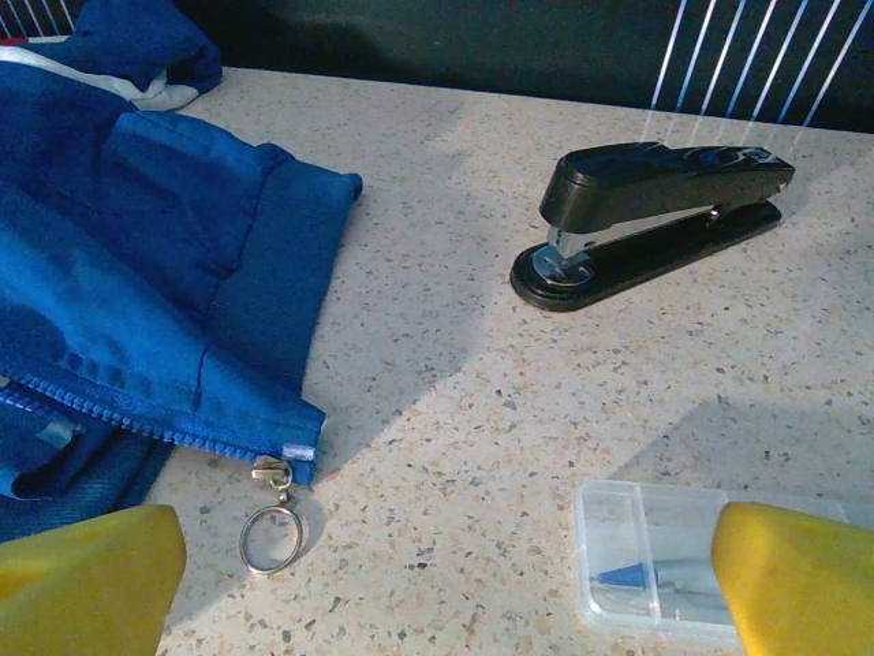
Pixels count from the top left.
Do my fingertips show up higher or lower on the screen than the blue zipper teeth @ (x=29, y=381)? In the image, the fingertips appear lower than the blue zipper teeth @ (x=29, y=381).
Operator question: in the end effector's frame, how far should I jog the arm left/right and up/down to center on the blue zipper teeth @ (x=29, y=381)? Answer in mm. The gripper should go 140 mm left and 22 mm down.
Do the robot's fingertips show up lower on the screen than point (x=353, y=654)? No.
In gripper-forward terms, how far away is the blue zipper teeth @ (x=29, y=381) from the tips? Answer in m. Around 0.084 m to go.
